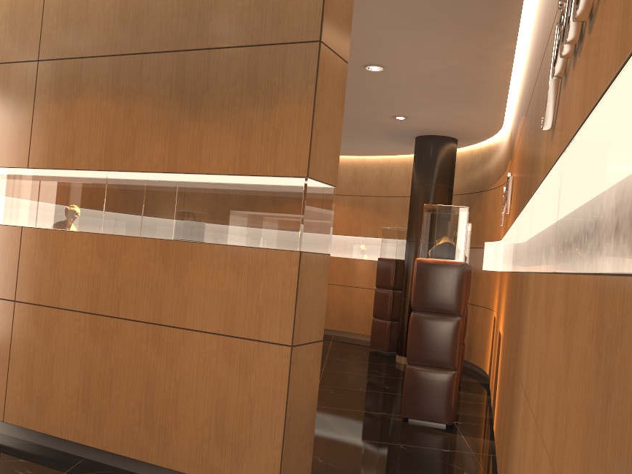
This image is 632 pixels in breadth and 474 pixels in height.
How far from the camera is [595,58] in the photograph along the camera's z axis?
5.33 feet

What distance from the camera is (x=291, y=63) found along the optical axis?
3.60m

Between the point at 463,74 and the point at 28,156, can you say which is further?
the point at 463,74

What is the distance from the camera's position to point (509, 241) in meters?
5.96

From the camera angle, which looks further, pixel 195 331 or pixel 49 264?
pixel 49 264

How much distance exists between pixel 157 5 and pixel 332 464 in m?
3.25

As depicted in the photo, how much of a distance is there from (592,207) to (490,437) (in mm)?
4600

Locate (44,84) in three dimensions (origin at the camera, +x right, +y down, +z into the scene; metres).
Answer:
(-1.86, -1.04, 4.40)

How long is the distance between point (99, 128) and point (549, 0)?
2771 millimetres

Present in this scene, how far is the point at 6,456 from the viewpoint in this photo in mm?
3996

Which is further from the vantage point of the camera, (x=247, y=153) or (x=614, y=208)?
(x=247, y=153)

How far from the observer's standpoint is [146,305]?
154 inches

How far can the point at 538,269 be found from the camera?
2.69 meters

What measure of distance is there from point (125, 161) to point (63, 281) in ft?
2.98

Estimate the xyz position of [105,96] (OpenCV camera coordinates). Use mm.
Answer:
(-1360, -905, 4164)

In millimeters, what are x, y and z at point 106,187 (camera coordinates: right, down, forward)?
(-1345, -318, 4123)

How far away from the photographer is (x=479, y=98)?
7.13 meters

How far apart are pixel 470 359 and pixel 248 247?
21.5ft

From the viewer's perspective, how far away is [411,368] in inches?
232

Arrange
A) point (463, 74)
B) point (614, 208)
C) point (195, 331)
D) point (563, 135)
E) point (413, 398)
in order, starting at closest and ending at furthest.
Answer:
point (614, 208) → point (563, 135) → point (195, 331) → point (413, 398) → point (463, 74)

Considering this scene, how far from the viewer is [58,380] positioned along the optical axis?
418 cm

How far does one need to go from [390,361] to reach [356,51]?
5053 millimetres

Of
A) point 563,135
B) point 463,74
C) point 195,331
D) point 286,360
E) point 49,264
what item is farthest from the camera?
point 463,74
